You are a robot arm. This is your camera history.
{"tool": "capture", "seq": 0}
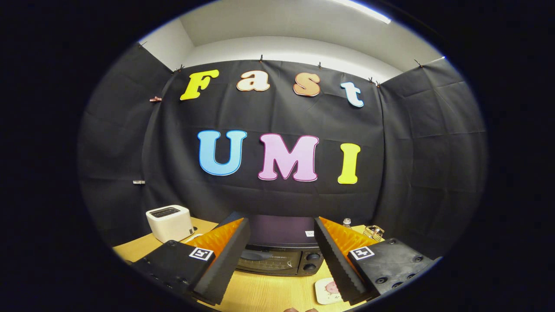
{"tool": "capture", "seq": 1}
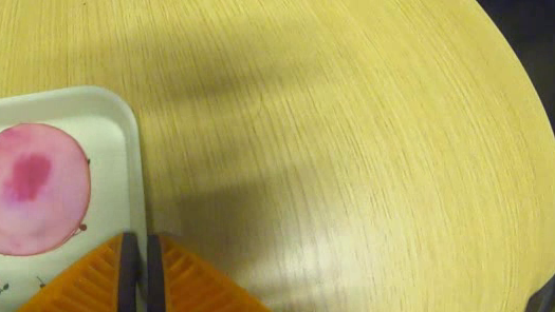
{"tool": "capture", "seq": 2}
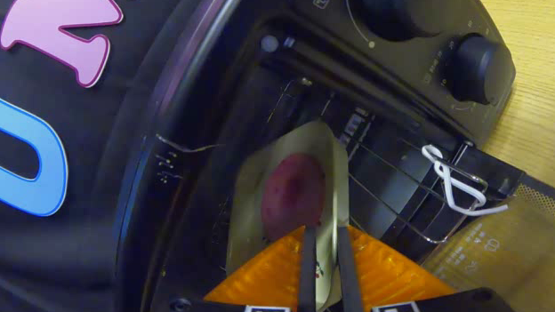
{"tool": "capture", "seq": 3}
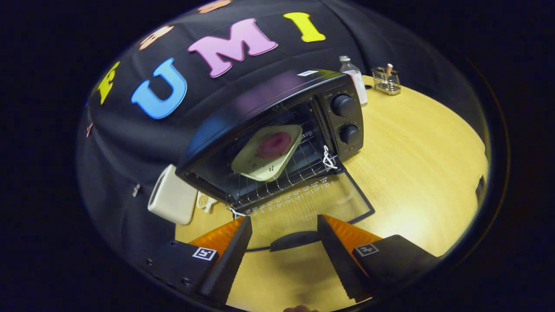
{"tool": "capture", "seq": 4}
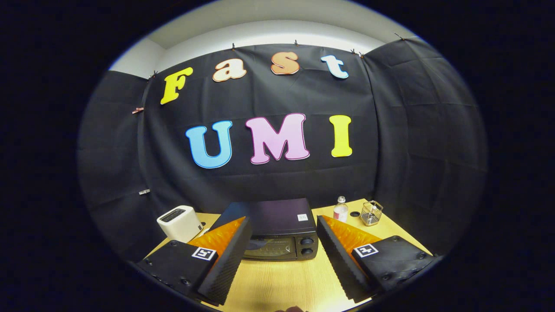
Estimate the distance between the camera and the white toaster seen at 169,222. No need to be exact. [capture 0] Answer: about 37 cm
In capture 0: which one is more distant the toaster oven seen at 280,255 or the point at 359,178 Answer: the point at 359,178
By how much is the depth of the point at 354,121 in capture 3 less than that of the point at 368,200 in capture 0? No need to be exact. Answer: 72 cm
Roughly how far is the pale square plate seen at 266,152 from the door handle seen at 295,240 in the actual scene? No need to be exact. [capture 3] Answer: about 20 cm
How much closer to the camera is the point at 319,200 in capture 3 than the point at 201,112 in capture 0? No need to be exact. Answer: 52 cm
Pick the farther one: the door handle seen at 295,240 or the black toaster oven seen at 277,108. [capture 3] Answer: the door handle
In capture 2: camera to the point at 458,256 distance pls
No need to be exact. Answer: about 16 cm
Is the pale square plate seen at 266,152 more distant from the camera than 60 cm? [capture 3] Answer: no
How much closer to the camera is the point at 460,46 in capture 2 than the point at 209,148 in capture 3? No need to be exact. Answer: 8 cm
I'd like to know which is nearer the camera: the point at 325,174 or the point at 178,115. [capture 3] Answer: the point at 325,174
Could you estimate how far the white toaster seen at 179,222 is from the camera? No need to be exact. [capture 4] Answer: about 44 cm
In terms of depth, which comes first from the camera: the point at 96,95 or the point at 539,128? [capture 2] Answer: the point at 539,128
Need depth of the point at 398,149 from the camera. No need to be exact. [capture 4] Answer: about 80 cm
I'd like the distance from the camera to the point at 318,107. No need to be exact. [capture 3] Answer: about 17 cm
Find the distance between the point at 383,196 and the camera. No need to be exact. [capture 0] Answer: about 90 cm
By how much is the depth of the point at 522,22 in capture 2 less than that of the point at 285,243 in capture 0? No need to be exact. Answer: 17 cm
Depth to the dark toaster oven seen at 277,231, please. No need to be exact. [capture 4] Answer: about 35 cm
